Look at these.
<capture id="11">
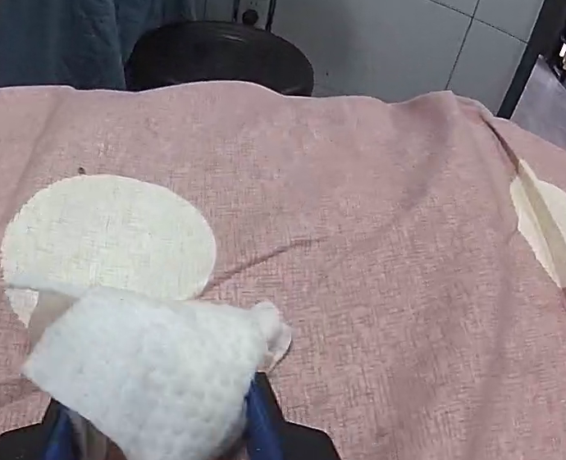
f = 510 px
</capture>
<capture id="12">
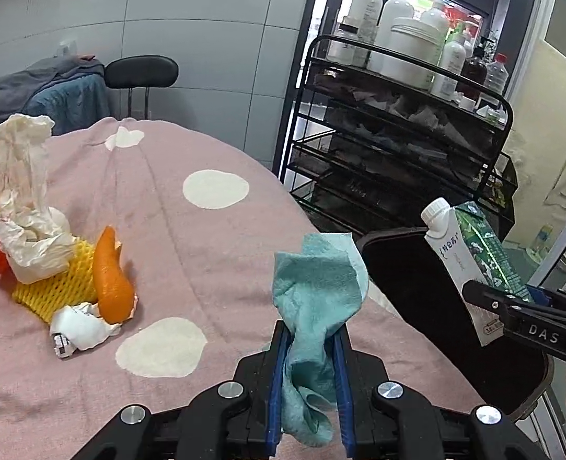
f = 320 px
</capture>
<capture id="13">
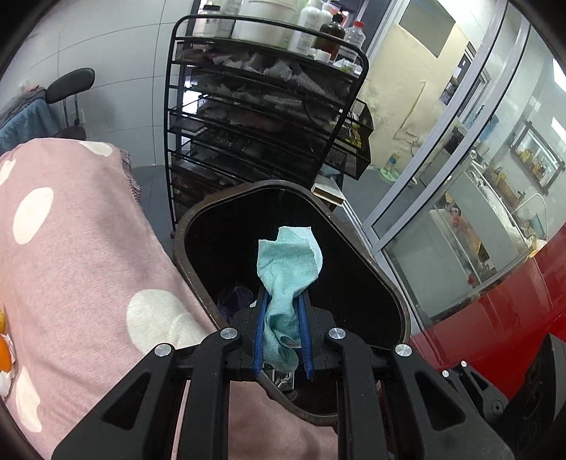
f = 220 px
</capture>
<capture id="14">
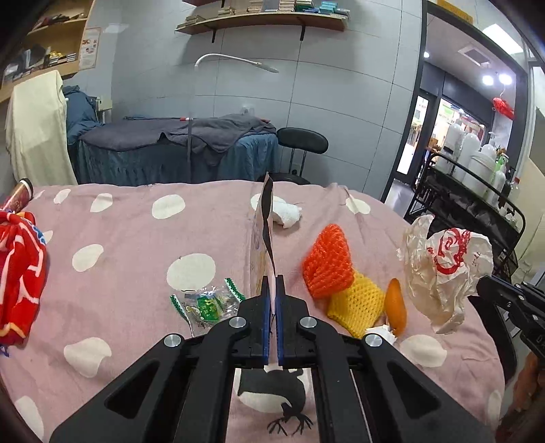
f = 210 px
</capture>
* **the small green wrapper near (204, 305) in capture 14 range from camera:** 21.7 centimetres.
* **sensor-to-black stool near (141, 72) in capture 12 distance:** 104.5 centimetres.
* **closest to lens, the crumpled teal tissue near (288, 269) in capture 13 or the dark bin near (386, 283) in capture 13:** The crumpled teal tissue.
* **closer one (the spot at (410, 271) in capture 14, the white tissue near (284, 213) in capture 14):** The spot at (410, 271) in capture 14.
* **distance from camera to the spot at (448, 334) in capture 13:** 60.9 centimetres.
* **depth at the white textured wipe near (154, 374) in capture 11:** 10.0 centimetres.
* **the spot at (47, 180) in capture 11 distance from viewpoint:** 16.5 centimetres.
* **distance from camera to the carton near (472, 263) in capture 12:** 22.1 centimetres.
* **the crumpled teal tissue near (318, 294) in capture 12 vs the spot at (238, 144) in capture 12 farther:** The spot at (238, 144) in capture 12.
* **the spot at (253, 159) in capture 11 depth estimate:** 19.0 centimetres.
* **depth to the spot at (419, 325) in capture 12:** 51.3 centimetres.
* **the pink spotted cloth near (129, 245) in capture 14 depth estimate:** 28.3 centimetres.
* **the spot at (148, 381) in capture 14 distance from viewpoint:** 4.6 centimetres.
